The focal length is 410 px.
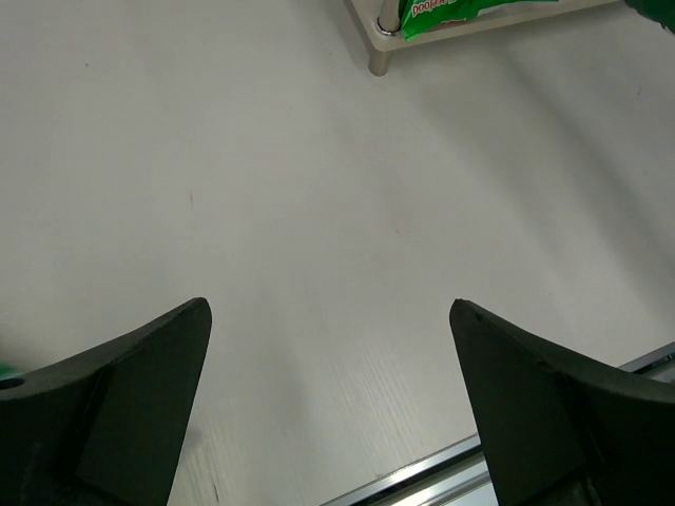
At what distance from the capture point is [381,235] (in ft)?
1.44

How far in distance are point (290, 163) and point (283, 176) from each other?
1.8 centimetres

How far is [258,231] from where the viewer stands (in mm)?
425

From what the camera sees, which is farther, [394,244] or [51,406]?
[394,244]

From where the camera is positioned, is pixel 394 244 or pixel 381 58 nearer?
pixel 394 244

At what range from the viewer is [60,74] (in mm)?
456

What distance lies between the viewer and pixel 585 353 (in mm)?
423

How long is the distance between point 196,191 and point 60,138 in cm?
15.7

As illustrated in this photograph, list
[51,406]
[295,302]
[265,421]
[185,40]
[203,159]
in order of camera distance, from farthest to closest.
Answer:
[185,40] > [203,159] > [295,302] > [265,421] > [51,406]

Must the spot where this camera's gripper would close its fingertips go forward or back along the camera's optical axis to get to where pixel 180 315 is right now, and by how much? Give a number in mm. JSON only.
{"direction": "back", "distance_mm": 27}

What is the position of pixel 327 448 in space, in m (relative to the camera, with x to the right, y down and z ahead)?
(-0.011, 0.174, 0.370)

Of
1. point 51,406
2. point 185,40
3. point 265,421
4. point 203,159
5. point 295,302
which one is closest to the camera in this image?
point 51,406

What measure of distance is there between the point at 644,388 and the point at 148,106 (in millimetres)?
505

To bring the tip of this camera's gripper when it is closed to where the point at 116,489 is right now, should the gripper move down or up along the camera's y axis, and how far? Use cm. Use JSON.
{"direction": "down", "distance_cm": 2.9}

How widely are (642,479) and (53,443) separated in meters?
0.09

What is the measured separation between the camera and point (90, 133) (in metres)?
0.44

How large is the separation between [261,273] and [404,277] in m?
0.15

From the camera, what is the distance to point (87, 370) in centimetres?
8.2

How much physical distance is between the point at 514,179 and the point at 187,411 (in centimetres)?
45.5

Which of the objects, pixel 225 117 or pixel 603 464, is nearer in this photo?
pixel 603 464

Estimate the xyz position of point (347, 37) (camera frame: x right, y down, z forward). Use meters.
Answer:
(0.011, -0.277, 0.515)

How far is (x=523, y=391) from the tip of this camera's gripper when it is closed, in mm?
71

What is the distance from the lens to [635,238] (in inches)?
18.58

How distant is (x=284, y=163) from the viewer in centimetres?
45.2

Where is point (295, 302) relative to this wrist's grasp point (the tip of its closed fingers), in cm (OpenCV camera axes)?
(-4.1, 2.5, 25.8)

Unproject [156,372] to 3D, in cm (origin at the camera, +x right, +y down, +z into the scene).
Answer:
(-4.6, 2.9, 10.3)

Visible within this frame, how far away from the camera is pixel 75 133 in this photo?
436 mm
